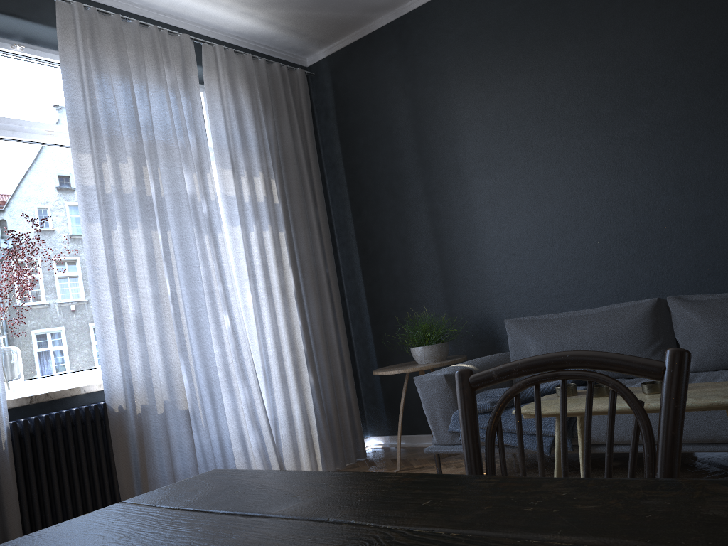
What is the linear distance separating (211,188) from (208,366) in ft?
3.39

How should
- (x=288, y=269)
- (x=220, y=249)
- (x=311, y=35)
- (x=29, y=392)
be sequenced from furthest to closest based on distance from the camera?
1. (x=311, y=35)
2. (x=288, y=269)
3. (x=220, y=249)
4. (x=29, y=392)

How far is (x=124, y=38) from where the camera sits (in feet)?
11.3

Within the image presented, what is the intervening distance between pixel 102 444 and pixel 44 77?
2.03 m

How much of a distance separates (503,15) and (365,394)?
9.02 feet

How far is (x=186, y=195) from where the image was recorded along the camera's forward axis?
3522mm

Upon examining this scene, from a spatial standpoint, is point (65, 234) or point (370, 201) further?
point (370, 201)

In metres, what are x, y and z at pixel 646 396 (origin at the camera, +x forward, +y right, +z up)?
(1.91, 0.85, -0.34)

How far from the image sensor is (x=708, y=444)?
8.04 feet

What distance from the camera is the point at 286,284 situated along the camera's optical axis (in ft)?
13.2

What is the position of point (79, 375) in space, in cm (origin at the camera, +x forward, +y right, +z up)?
(331, -149, -49)

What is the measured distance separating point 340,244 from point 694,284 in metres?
2.44

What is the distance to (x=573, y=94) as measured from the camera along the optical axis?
3624mm

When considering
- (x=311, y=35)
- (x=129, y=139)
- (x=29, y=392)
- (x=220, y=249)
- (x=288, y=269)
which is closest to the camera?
(x=29, y=392)

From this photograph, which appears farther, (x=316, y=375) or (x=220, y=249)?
(x=316, y=375)

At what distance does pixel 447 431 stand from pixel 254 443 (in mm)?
1151

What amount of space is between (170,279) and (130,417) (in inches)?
29.2

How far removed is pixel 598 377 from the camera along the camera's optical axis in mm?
818

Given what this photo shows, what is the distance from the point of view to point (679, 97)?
328 cm

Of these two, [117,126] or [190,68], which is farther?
[190,68]

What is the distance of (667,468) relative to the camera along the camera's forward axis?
0.72m

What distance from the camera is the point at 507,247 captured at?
3928 millimetres

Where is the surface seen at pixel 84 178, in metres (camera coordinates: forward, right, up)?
(3.12, -1.38, 0.52)
